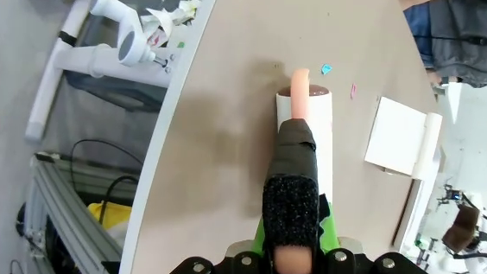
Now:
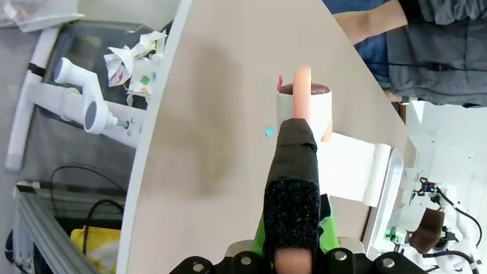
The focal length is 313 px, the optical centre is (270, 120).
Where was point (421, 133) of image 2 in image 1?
[451, 140]
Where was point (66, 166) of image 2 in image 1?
[89, 139]
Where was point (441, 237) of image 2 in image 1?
[475, 236]
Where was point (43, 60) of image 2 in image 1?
[75, 29]
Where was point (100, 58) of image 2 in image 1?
hidden
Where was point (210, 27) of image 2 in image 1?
out of view
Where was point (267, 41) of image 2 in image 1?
out of view
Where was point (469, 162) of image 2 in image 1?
out of view
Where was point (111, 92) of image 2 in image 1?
hidden
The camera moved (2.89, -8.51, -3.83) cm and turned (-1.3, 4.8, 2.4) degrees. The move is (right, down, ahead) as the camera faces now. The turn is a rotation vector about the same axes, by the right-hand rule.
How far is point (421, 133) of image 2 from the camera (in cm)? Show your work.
Same point in image 1: (451, 140)
Lens distortion: too large to triangulate
Estimated depth ≈ 403.9 cm
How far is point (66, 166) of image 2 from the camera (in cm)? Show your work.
Same point in image 1: (89, 139)
Lens distortion: too large to triangulate
Estimated depth ≈ 90.9 cm
